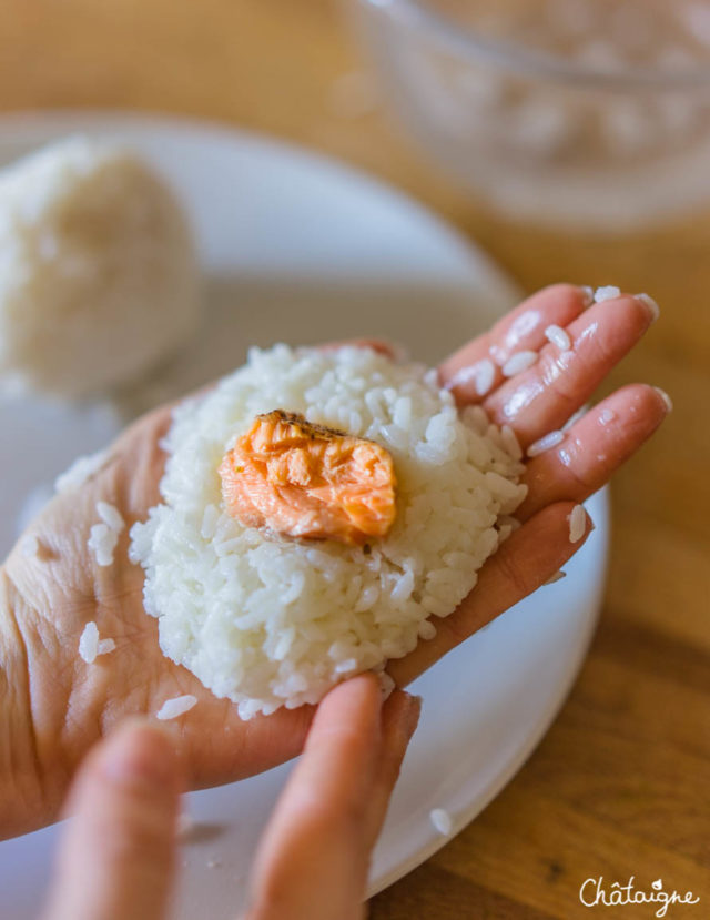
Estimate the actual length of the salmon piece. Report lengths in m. 0.039 m
